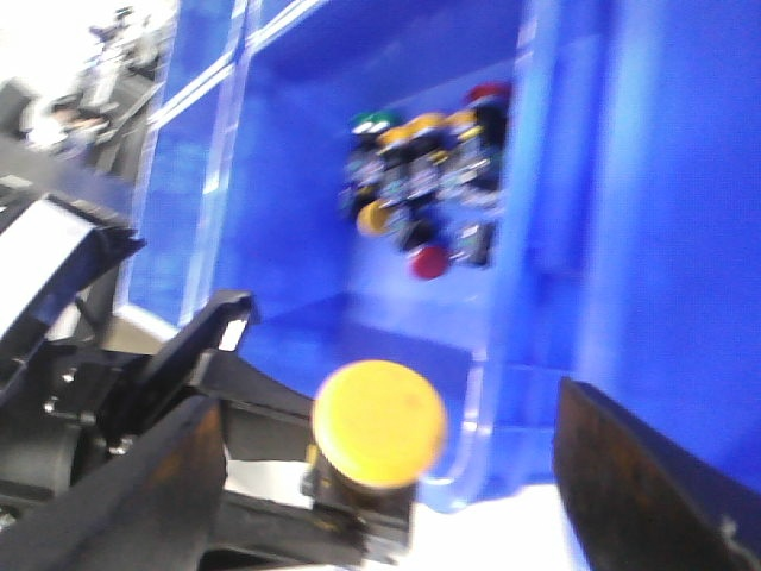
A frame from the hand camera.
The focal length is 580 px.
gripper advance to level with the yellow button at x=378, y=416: 0.04m.
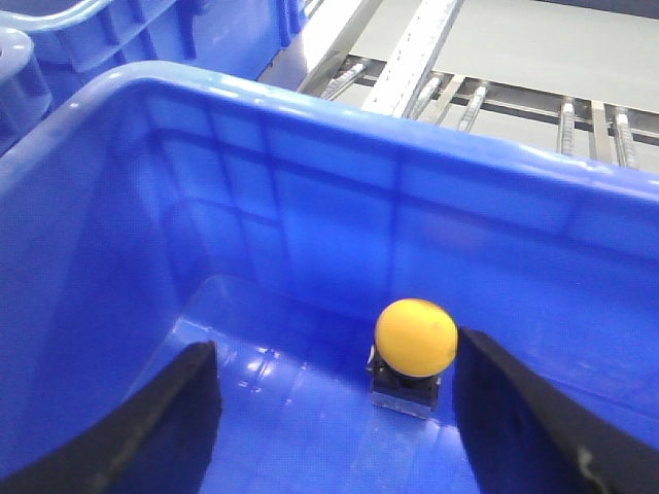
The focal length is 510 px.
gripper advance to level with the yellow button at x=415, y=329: 0.11m.
